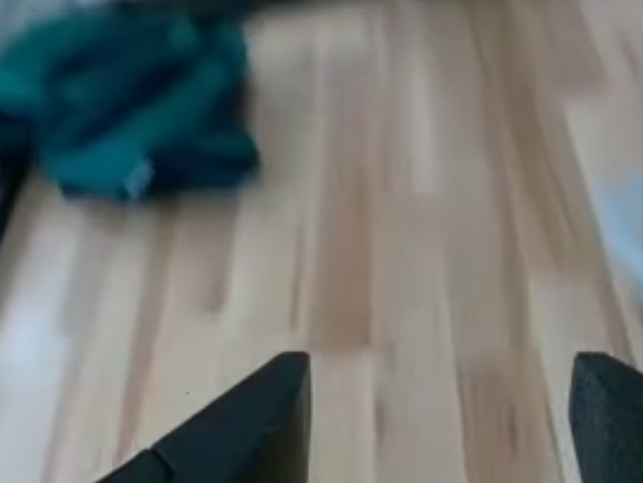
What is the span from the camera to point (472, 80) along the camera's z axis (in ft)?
1.763

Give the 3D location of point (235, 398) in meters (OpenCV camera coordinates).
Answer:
(-0.010, 0.018, 0.088)

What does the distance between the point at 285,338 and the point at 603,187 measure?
20.2cm

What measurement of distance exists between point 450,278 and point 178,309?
0.167 meters

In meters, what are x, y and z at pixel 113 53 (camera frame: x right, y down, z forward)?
(-0.152, -0.138, 0.589)

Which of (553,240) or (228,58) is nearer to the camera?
(553,240)

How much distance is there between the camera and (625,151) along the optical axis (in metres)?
0.449

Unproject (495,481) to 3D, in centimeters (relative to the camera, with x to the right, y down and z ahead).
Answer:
(8.0, 11.0, 34.5)

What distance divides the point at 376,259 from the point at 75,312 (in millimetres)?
197

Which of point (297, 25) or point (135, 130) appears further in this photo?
point (297, 25)

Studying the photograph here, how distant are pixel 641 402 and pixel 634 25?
0.503 meters

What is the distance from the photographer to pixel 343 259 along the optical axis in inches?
18.24

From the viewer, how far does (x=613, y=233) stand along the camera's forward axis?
339mm

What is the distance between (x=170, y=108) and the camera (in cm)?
54.4

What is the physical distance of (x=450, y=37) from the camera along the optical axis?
0.576 meters

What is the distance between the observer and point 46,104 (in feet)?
1.915

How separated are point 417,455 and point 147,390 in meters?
0.164

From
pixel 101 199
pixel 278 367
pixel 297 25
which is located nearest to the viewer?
pixel 278 367

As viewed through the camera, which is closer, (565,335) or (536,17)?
(565,335)

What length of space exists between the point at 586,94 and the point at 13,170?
0.423 metres

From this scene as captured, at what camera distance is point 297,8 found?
0.668 m

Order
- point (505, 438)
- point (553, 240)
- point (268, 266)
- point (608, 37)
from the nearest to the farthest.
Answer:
1. point (505, 438)
2. point (553, 240)
3. point (268, 266)
4. point (608, 37)

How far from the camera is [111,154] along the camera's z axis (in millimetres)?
541
